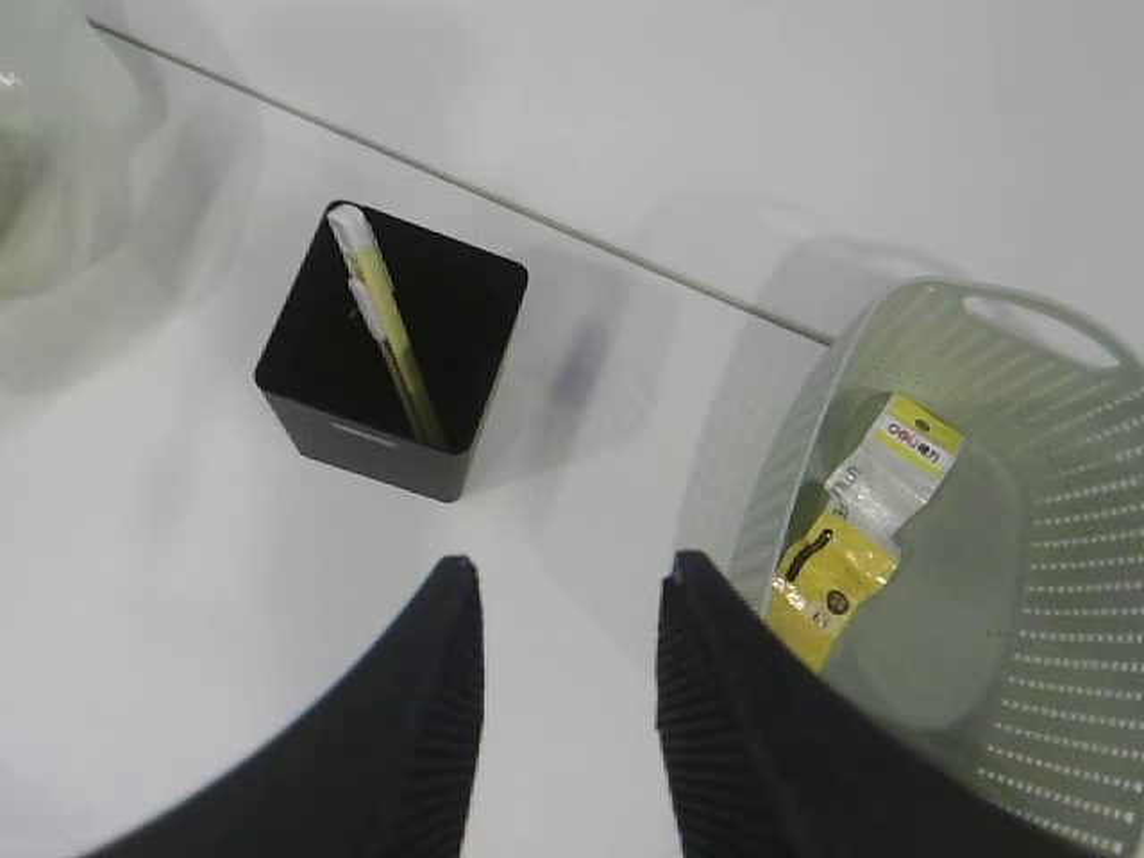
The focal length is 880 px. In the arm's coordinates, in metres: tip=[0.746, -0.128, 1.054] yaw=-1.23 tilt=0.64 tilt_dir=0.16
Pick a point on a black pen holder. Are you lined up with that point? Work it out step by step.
Black pen holder: at (324, 379)
Going straight down, the gripper lands at: (476, 575)
Offset right in the image ≈ -0.059 m
Offset up in the image ≈ 0.072 m
Image right, in the arm's axes = (cos(yaw), sin(yaw)) = (cos(-1.23), sin(-1.23)) = (0.334, -0.942)
Image up, in the arm's axes = (-sin(yaw), cos(yaw)) = (0.942, 0.334)
Move = offset right · image right + offset up · image up = -0.059 · (0.334, -0.942) + 0.072 · (0.942, 0.334) = (0.048, 0.080) m
Goal = tip + move = (0.746, -0.128) + (0.048, 0.080) = (0.794, -0.048) m
Length of the move = √(0.048² + 0.080²) = 0.093 m
Lined up (within 0.02 m)? 0.093 ≥ 0.02, so no
